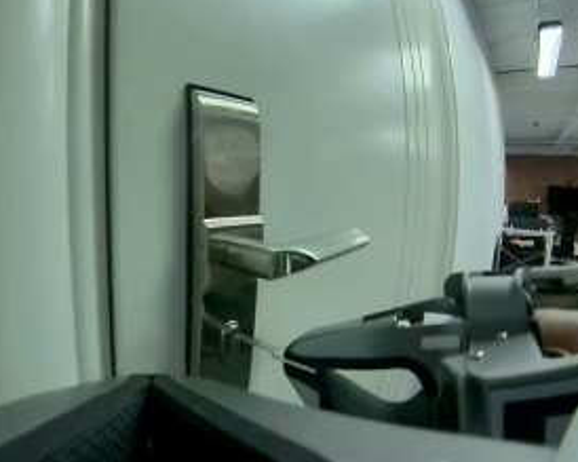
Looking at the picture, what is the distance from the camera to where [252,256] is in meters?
0.224

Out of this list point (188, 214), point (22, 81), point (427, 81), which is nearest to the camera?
point (22, 81)

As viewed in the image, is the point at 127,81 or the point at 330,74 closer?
the point at 127,81

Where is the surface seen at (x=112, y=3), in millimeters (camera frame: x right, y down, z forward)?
(-99, -150, 155)

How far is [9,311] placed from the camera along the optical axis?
115 millimetres

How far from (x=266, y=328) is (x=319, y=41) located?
0.316 meters

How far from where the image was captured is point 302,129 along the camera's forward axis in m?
0.327

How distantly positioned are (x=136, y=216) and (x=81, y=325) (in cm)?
7.9

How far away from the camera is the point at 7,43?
100 millimetres

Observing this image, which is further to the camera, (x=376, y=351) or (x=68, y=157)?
(x=376, y=351)

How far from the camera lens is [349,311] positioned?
46.1cm

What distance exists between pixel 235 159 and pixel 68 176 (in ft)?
0.411

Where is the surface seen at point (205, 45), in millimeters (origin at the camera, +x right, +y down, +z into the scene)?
(-54, -142, 219)

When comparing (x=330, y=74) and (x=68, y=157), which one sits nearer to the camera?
(x=68, y=157)

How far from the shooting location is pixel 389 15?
549 millimetres

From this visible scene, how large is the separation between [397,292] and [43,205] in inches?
24.12

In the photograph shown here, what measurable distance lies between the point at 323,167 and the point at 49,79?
0.288 meters

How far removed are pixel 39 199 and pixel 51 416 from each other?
0.121 m

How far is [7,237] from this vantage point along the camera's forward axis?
0.370 feet

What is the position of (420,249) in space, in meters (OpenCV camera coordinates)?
(0.286, 0.040, 0.730)

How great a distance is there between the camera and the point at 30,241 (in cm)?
12.5

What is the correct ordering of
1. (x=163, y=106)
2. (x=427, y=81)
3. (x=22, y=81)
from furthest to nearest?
(x=427, y=81)
(x=163, y=106)
(x=22, y=81)

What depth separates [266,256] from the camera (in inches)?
8.64
